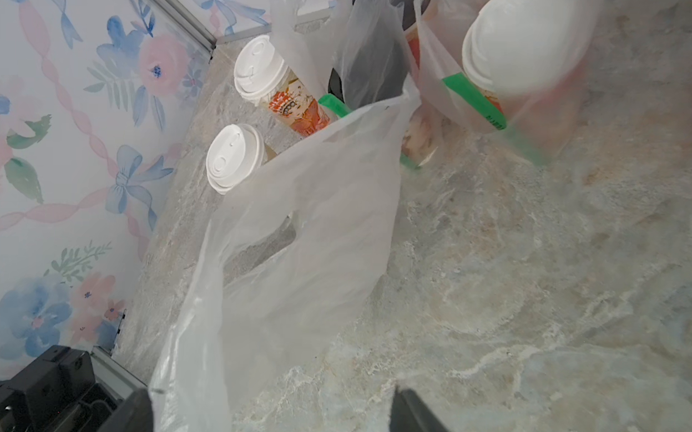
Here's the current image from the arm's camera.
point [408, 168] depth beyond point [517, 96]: 222 mm.
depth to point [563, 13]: 305 mm.
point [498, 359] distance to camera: 435 mm.
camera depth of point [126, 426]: 74 mm.
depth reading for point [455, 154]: 519 mm.
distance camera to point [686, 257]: 402 mm.
